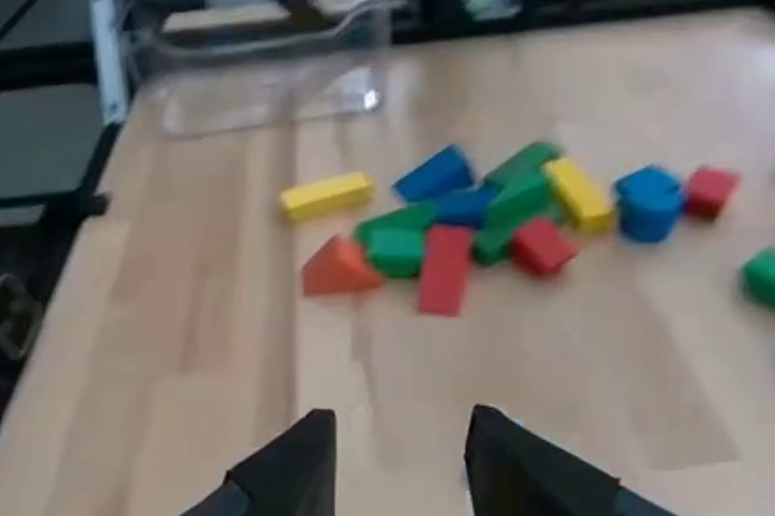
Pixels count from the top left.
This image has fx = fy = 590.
Measure how far the red cube seen at column 714, row 181 is from the gripper's fingertips. Use cm. -> 43
Could you tell me how far to the left or right the red block seen at column 448, row 239 is from the fingers in cm? Positive means right. -> 5
How much more forward travel do the fingers need to be level with the red block seen at column 448, row 239 in cm? -> 31
Project the fingertip-to-blue rectangular block seen at column 460, row 207 vector onto the approach axis: how long is it in cm? -> 35
Based on this wrist cam shot, is the blue rectangular block seen at column 460, row 207 left of where the TCP is now? True or false? -> False.
